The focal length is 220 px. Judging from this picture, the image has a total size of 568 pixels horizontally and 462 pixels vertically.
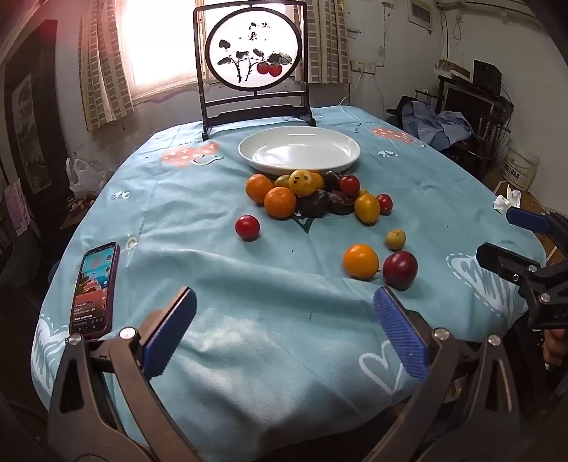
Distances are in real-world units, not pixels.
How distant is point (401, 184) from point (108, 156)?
63.80 inches

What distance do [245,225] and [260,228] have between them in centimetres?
3.1

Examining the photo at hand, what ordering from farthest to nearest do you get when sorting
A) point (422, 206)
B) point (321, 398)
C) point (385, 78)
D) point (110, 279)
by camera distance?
point (385, 78)
point (422, 206)
point (110, 279)
point (321, 398)

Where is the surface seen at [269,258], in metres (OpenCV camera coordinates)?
(-0.016, 0.039, 0.252)

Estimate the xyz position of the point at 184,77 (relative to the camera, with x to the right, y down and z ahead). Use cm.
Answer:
(-60.0, -88.9, 98.7)

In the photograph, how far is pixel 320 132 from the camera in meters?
0.521

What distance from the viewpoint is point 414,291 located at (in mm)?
196

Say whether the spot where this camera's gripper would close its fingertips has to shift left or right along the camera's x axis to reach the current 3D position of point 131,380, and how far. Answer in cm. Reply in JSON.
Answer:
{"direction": "left", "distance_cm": 4.5}

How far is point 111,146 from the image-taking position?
104.1 cm

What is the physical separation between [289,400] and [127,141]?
154.3 centimetres

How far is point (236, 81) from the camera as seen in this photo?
58.0 cm

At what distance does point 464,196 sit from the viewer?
333mm

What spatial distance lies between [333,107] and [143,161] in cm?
77.9

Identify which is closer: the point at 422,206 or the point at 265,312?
the point at 265,312

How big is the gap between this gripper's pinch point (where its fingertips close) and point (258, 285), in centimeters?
8.2

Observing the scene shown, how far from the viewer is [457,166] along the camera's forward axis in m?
0.439

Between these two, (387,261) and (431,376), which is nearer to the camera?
(431,376)

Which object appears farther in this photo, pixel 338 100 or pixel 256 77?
pixel 338 100

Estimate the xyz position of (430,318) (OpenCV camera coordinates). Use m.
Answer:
(0.136, 0.086, 0.157)

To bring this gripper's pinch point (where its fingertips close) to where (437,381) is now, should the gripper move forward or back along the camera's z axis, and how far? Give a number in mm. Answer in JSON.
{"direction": "back", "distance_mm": 91}

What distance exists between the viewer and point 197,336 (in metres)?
0.172

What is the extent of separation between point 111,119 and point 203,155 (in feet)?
2.928

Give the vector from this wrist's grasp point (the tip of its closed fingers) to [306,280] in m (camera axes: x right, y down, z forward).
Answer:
(0.021, 0.016, 0.064)

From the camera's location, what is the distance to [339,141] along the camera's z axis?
48.7 cm

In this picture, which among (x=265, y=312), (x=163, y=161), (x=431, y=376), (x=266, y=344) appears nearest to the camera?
(x=431, y=376)

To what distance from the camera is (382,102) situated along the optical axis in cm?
128.5

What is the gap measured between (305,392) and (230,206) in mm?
277
